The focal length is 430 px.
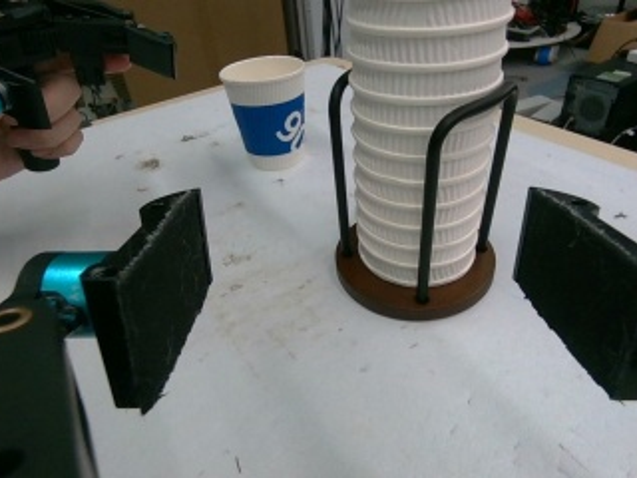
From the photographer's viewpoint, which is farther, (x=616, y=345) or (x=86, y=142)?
(x=86, y=142)

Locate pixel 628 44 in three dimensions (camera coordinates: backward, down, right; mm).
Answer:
(-1549, -713, 1136)

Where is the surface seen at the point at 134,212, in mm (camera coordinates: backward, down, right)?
(-395, -24, -167)

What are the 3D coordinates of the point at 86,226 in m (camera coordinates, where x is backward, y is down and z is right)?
(-0.384, -0.011, -0.204)

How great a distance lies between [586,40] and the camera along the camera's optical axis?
107.57 inches

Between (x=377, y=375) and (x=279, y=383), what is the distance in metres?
0.053

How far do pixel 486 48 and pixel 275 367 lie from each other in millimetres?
193

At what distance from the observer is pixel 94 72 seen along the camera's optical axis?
293mm

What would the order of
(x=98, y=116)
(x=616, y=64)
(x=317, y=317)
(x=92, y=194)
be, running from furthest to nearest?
(x=98, y=116)
(x=616, y=64)
(x=92, y=194)
(x=317, y=317)

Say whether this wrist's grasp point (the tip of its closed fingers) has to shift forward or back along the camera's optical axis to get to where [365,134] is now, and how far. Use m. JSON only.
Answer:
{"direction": "forward", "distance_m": 0.115}

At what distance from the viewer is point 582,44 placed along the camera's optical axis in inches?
108.81

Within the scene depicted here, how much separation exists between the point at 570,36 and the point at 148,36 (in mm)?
3101

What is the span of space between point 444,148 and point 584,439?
0.495 feet

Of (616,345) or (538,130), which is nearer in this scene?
(616,345)

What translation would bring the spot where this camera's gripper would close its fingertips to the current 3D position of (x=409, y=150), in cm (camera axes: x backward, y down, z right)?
(-10.0, -5.0, 3.3)

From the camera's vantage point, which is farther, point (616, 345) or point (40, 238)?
point (40, 238)

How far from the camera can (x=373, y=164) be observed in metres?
0.232

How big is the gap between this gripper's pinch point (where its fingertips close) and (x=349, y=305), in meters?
0.169

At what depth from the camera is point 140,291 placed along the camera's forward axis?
0.077 meters

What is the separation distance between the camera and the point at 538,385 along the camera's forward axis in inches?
8.67

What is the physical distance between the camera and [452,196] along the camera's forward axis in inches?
9.03

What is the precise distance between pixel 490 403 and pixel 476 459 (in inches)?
1.21

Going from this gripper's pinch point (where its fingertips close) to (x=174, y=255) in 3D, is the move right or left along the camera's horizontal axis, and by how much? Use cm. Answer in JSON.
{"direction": "left", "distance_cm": 4.2}

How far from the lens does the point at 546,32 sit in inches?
106.28

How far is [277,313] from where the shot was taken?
0.912 feet

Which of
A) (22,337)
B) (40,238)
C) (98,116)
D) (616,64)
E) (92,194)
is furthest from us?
(98,116)

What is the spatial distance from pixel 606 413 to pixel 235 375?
18.9 centimetres
